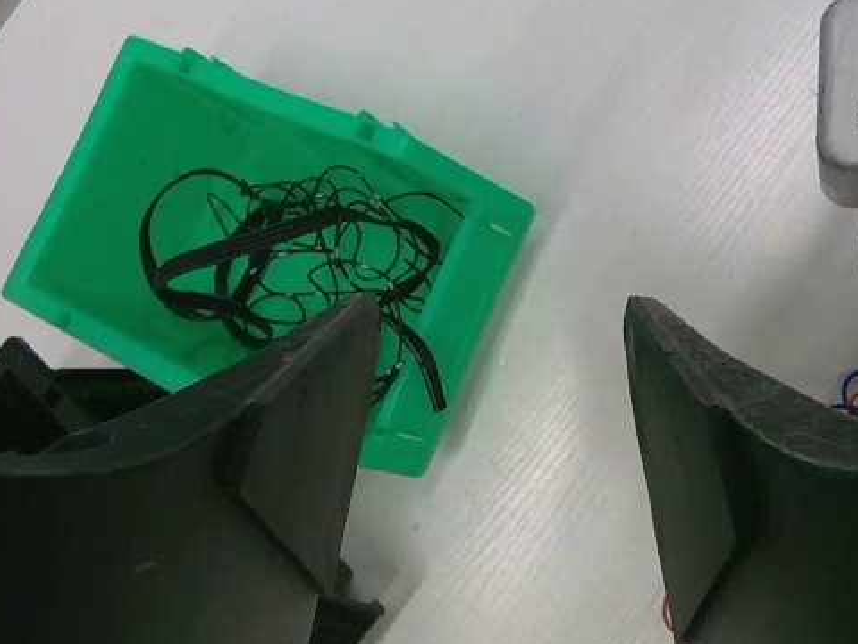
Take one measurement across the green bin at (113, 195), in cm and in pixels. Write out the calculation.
Real size ≈ 18.3 cm
Edge pixels: (67, 164), (478, 341)
Size in the image = sqrt((478 - 67)^2 + (341 - 164)^2) = 447 px
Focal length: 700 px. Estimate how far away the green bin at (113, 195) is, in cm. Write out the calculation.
Depth = focal length * real size / size in the image = 700 * 18.3 / 447 = 28.7 cm
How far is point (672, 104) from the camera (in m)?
0.31
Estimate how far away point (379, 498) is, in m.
0.31
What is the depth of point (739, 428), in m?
0.08
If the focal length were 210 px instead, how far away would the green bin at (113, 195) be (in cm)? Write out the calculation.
Depth = focal length * real size / size in the image = 210 * 18.3 / 447 = 8.6 cm
